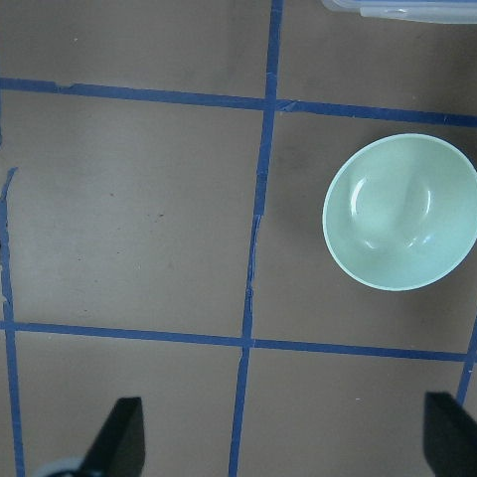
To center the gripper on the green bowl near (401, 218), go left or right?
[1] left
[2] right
2
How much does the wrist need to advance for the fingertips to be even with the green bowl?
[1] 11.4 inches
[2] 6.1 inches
1
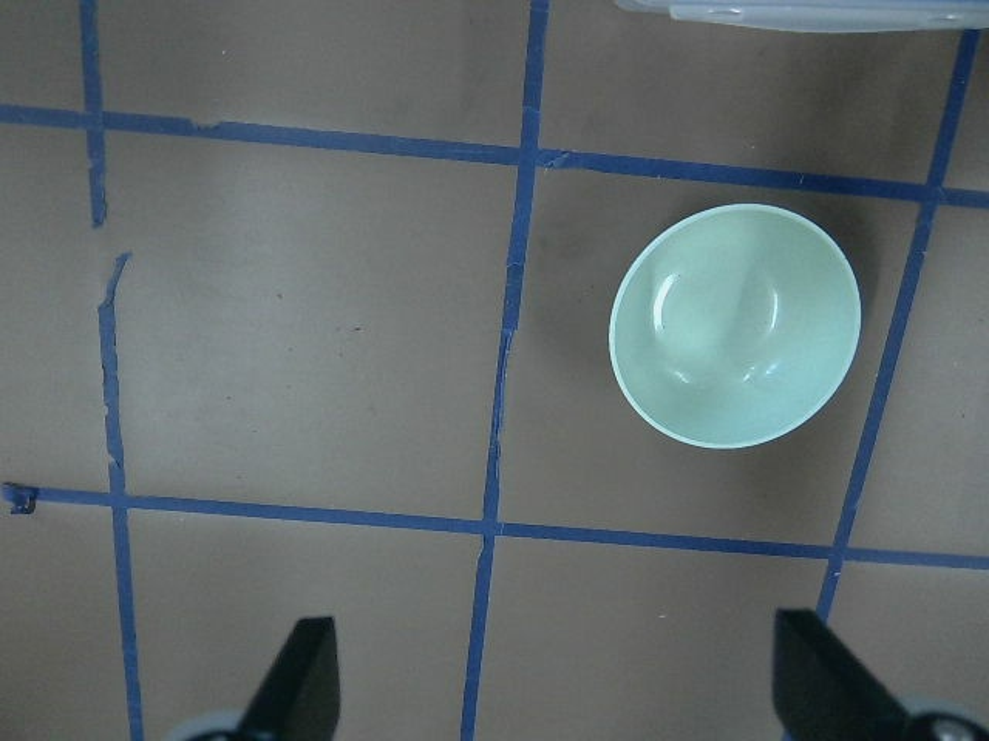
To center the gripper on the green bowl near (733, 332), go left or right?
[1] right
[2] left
1
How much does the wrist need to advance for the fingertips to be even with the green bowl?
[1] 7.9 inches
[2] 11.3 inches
2
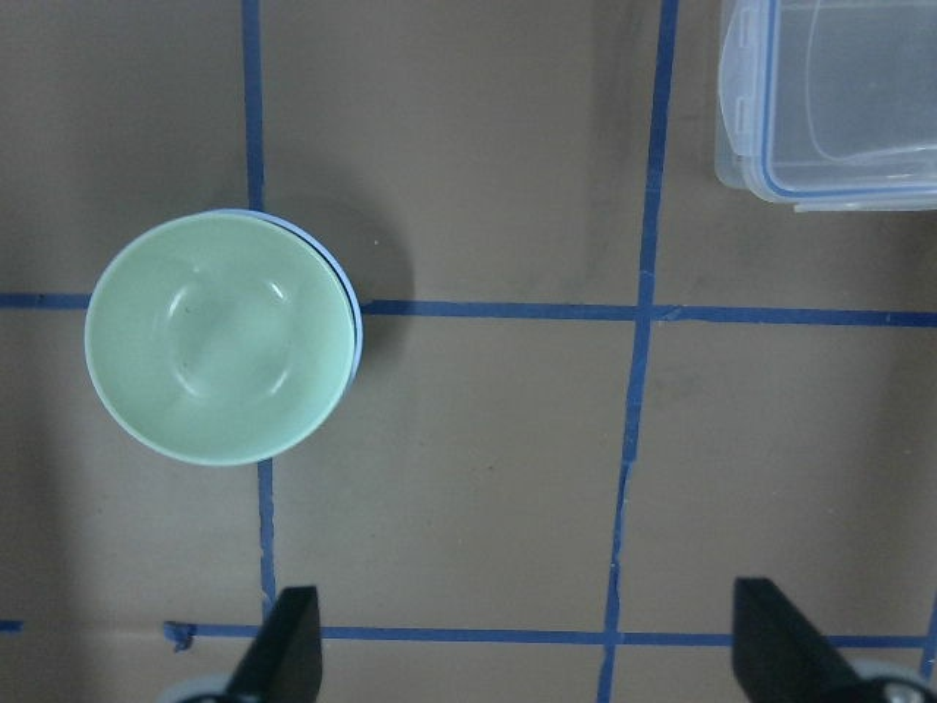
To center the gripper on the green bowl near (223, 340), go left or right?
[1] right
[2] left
2
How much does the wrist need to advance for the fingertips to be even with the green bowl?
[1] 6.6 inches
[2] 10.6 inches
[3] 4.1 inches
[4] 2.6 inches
2
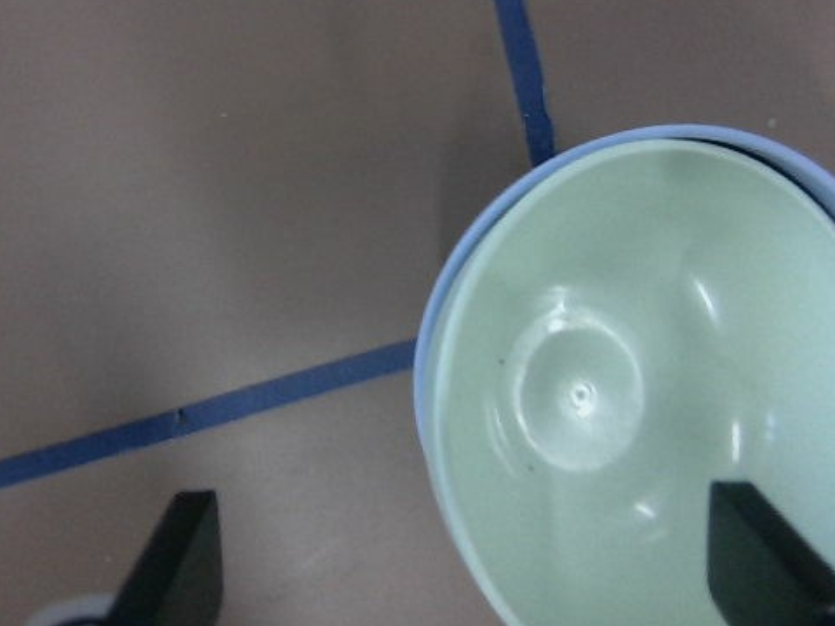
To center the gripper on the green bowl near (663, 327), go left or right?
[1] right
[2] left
1
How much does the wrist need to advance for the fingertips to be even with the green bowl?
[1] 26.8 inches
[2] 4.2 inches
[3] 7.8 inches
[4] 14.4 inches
2
